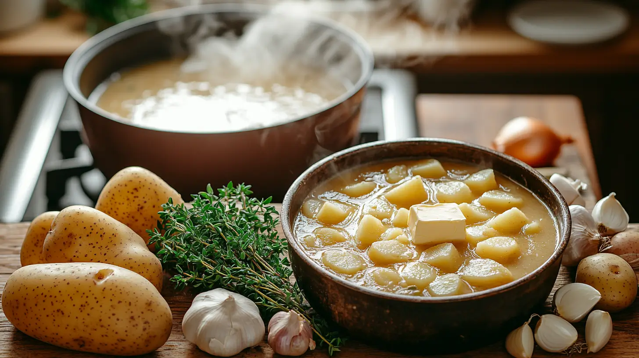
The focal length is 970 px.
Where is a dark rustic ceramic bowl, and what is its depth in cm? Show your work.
Location: (424, 312)
Opposite edges: (291, 253), (557, 271)
Apparent span = sqrt((557 - 291)**2 + (271 - 253)**2) = 267 px
Physical span ~ 17.7 cm
Distance = focal length * physical span / apparent span = 970 * 17.7 / 267 = 64.3 cm
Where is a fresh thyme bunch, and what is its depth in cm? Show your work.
Location: (235, 252)
Opposite edges: (165, 204), (342, 340)
Apparent span = sqrt((342 - 165)**2 + (340 - 204)**2) = 223 px
Physical span ~ 16.6 cm
Distance = focal length * physical span / apparent span = 970 * 16.6 / 223 = 72.2 cm
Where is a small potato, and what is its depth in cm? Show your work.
Location: (136, 199)
Opposite edges: (99, 194), (183, 203)
Apparent span = sqrt((183 - 99)**2 + (203 - 194)**2) = 84 px
Physical span ~ 6.5 cm
Distance = focal length * physical span / apparent span = 970 * 6.5 / 84 = 75.1 cm
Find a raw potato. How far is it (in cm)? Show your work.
Location: (99, 242)
Opposite edges: (52, 227), (160, 264)
Apparent span = sqrt((160 - 52)**2 + (264 - 227)**2) = 114 px
Physical span ~ 8.3 cm
Distance = focal length * physical span / apparent span = 970 * 8.3 / 114 = 70.6 cm
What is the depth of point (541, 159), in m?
0.915
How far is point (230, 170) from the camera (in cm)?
81.2
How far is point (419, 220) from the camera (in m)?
0.672
